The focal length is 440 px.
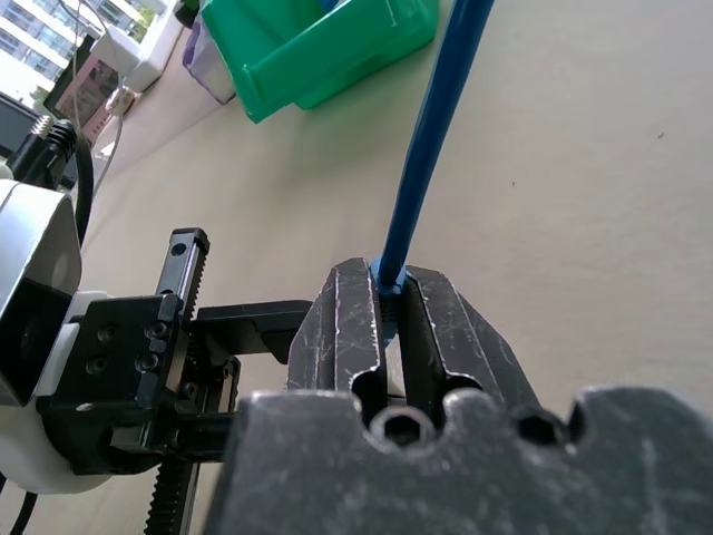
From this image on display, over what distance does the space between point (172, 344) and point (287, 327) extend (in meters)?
0.04

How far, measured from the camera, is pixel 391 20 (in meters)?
0.21

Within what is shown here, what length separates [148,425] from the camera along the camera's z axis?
4.56 inches

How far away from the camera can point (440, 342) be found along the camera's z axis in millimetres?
70

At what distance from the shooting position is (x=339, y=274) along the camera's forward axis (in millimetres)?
90

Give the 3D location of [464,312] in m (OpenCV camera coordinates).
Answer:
(0.020, 0.008, 0.078)

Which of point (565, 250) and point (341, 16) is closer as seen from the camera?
point (565, 250)

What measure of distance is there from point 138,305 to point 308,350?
81 millimetres

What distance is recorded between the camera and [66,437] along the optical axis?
0.12 m

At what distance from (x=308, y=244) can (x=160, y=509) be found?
12.9 cm

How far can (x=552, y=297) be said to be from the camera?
13.2 cm

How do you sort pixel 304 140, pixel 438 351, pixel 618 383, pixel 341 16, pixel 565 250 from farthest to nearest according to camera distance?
pixel 304 140 > pixel 341 16 > pixel 565 250 > pixel 618 383 > pixel 438 351

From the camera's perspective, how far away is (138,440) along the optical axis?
0.12 metres

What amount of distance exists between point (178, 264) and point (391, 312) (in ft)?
0.28

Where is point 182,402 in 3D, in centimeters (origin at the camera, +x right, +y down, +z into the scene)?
(-5.0, 4.0, 13.0)

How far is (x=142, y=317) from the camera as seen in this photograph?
0.12 metres

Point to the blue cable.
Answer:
(430, 146)

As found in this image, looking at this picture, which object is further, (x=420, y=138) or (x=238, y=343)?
(x=238, y=343)
